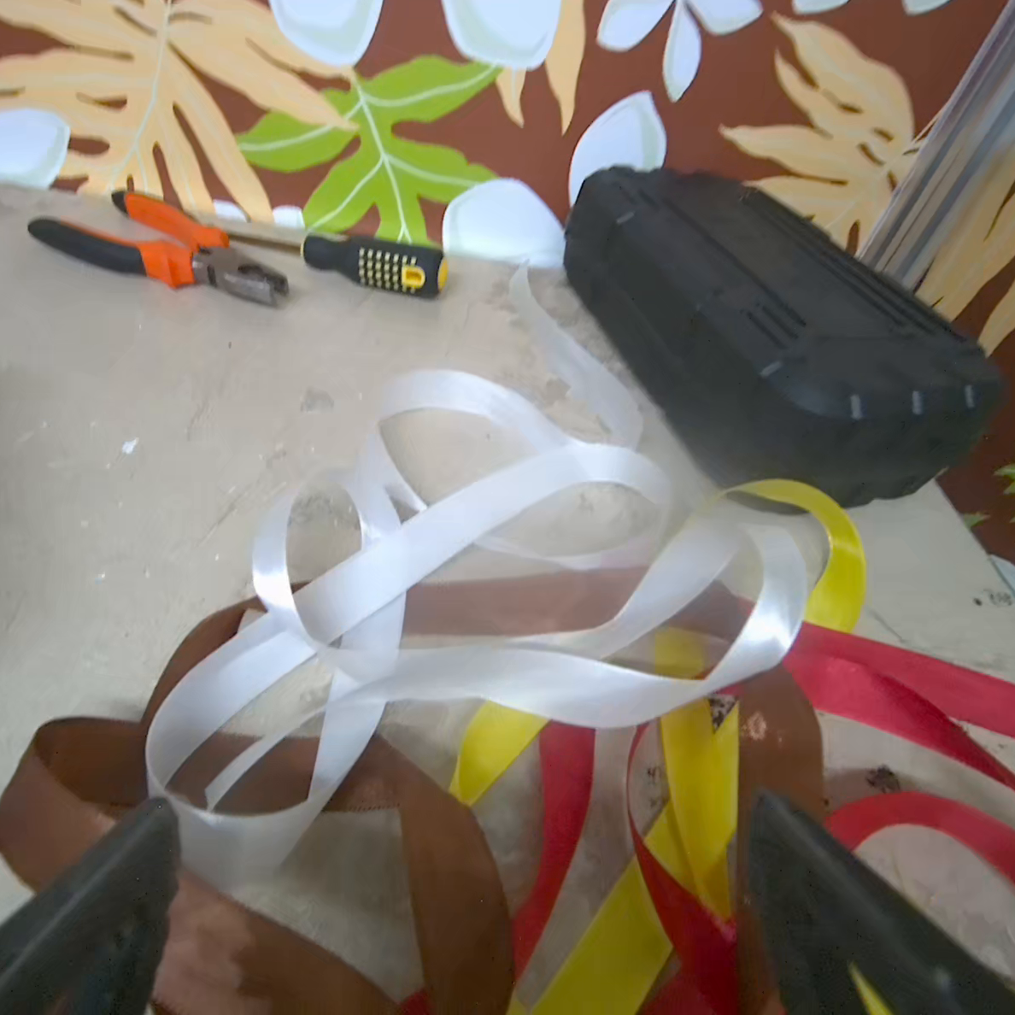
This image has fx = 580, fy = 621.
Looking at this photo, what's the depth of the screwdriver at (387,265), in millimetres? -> The screwdriver at (387,265) sits about 353 millimetres away.
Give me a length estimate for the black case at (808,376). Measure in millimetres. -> 245 millimetres.
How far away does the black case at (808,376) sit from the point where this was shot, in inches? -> It's roughly 9.5 inches from the lens.
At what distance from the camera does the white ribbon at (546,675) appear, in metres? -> Around 0.195 metres.
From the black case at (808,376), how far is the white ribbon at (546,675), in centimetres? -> It comes to 16.4 centimetres.
